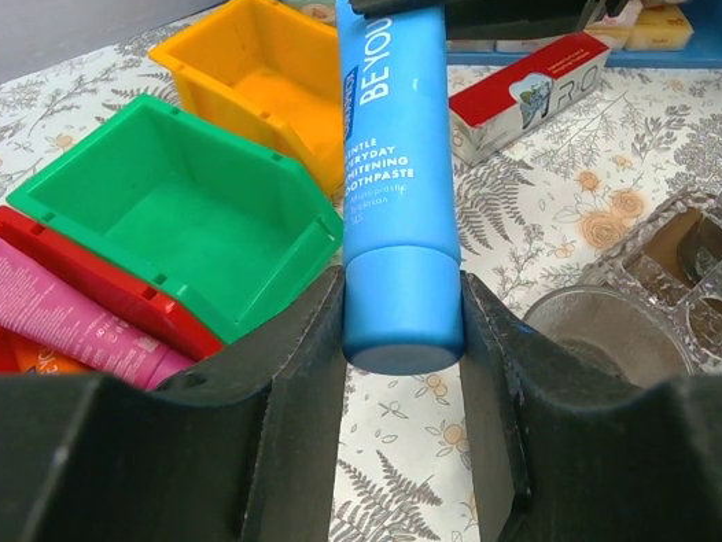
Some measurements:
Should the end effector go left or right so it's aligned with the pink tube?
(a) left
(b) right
a
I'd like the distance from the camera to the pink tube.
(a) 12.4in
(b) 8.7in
a
